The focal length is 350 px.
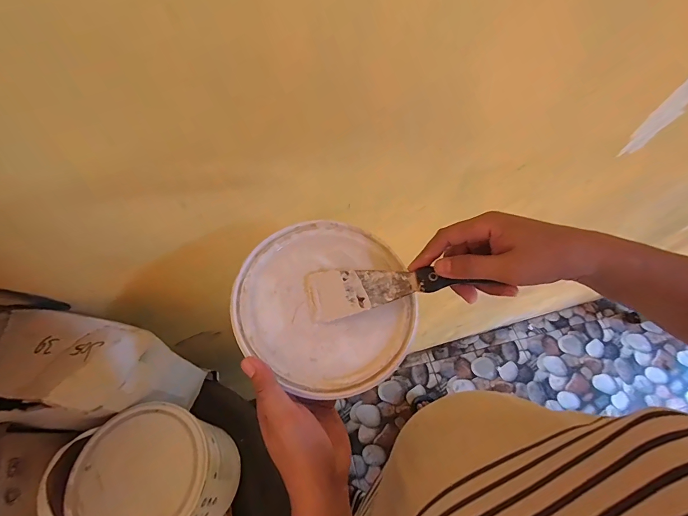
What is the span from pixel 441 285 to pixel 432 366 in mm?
1216

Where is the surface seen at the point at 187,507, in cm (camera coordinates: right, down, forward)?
(-20.8, 33.3, 46.4)

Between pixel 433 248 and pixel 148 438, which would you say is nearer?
pixel 433 248

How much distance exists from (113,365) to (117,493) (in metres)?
0.184

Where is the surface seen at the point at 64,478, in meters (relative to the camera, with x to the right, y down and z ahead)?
(-0.372, 0.295, 0.465)

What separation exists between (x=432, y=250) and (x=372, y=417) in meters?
1.203

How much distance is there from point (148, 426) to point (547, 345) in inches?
60.61

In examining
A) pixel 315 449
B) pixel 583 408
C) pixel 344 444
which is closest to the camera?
pixel 315 449

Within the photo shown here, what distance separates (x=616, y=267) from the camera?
296 millimetres

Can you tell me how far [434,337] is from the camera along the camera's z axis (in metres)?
1.520

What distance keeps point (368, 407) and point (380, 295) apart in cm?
117.9

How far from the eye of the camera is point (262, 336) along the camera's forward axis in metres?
0.325

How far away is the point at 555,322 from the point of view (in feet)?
4.960

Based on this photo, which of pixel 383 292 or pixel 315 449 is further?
pixel 383 292

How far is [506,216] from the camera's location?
1.028 ft

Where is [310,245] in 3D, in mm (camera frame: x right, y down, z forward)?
(-36, -13, 375)

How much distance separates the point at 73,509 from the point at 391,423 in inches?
42.84

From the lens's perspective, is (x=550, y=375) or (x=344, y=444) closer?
(x=344, y=444)

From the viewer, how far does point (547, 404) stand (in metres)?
1.374

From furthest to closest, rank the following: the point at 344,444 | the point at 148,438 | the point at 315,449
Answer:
1. the point at 148,438
2. the point at 344,444
3. the point at 315,449

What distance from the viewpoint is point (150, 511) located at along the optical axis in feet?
1.515

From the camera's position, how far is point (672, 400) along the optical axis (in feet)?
4.566

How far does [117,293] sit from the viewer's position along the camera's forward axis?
0.496 metres
